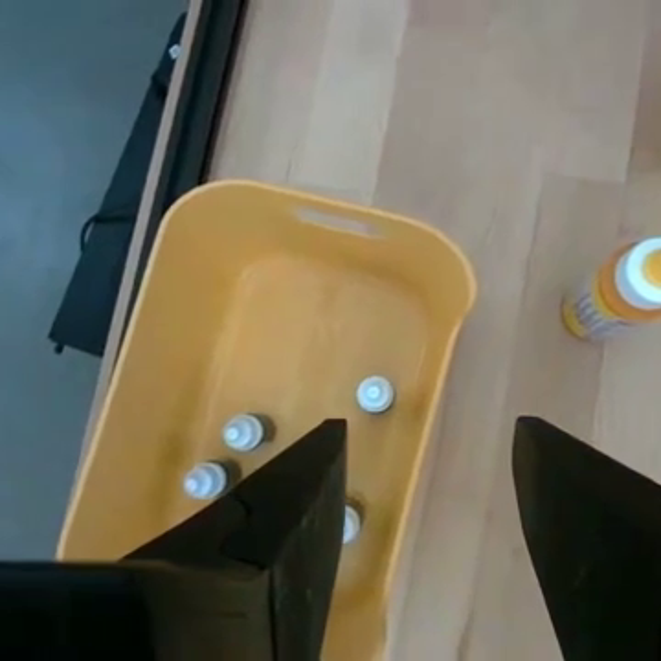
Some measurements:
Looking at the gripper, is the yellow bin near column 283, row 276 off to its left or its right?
Left
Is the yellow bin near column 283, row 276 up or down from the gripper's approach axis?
Down
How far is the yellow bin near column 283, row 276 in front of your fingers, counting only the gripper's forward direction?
9.1 inches
